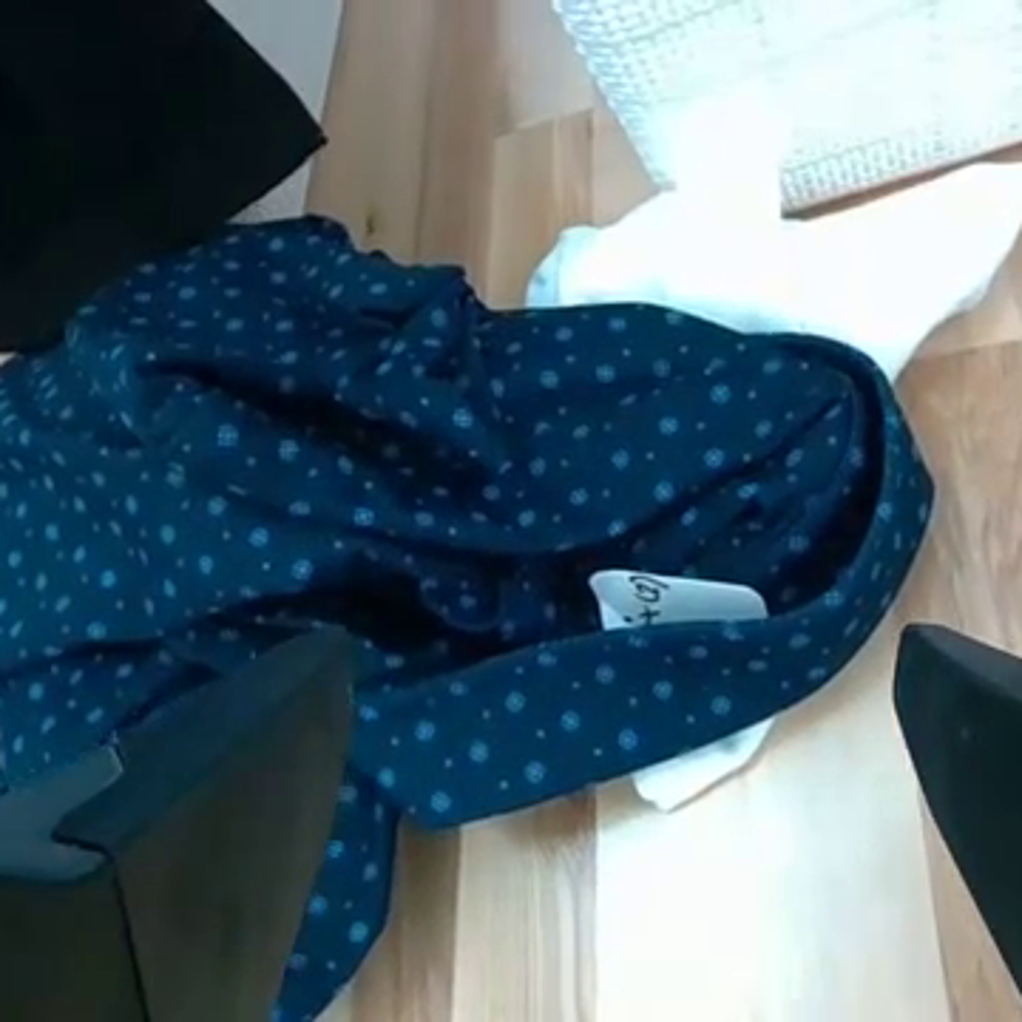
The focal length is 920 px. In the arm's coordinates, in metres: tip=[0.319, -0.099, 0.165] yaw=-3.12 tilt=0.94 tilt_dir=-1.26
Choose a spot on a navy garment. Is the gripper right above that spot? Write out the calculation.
Navy garment: pixel (413, 486)
Spot straight below the gripper: (797, 883)
Error right in the picture ≈ -0.073 m
Error up in the picture ≈ 0.088 m
Picture right, in the arm's axes = (cos(yaw), sin(yaw)) = (cos(-3.12), sin(-3.12)) = (-1.000, -0.022)
Picture up, in the arm's axes = (-sin(yaw), cos(yaw)) = (0.022, -1.000)
Move = error right × picture right + error up × picture up = -0.073 × (-1.000, -0.022) + 0.088 × (0.022, -1.000) = (0.075, -0.086) m
New position = tip + move = (0.319, -0.099) + (0.075, -0.086) = (0.394, -0.185) m
Distance to move = √(0.075² + (-0.086)²) = 0.114 m
Lined up (within 0.02 m)? 0.114 ≥ 0.02, so no
